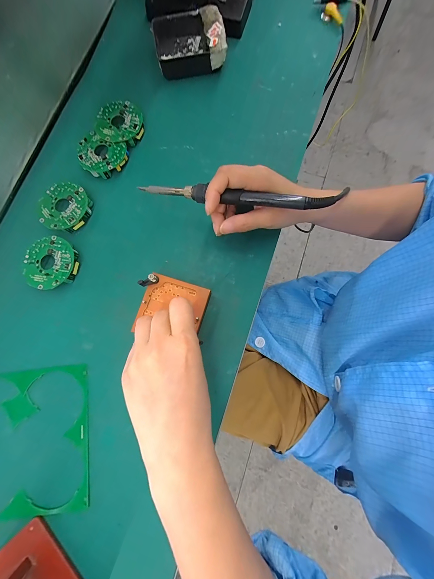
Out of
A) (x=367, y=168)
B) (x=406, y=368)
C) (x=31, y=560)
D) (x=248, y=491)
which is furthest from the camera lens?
(x=367, y=168)

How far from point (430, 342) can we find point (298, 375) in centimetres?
20.2

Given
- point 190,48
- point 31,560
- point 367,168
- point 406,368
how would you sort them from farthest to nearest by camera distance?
1. point 367,168
2. point 190,48
3. point 31,560
4. point 406,368

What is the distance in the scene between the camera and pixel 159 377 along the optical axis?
16.1 centimetres

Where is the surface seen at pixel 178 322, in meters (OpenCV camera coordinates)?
(-0.030, 0.026, 0.178)

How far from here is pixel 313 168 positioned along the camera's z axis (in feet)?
3.606

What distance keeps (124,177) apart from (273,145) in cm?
21.6

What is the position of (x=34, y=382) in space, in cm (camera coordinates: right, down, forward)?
(-21.0, 10.8, 26.0)

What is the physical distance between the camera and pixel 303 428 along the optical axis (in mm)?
359

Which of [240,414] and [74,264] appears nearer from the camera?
[74,264]

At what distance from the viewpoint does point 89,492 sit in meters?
0.238

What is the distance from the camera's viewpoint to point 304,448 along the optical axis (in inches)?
14.71

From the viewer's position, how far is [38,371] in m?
0.261

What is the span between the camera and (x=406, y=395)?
0.196 m

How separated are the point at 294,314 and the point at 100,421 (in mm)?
334

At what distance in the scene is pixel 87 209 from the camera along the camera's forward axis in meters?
0.292

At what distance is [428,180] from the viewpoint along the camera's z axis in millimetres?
288

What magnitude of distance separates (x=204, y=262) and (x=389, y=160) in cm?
127.3

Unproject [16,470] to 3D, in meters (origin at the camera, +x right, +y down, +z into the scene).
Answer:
(-0.218, 0.197, 0.246)

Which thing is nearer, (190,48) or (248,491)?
(190,48)

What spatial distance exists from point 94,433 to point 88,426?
0.010 m

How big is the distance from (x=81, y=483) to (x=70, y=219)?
0.299m

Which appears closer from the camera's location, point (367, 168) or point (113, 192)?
point (113, 192)
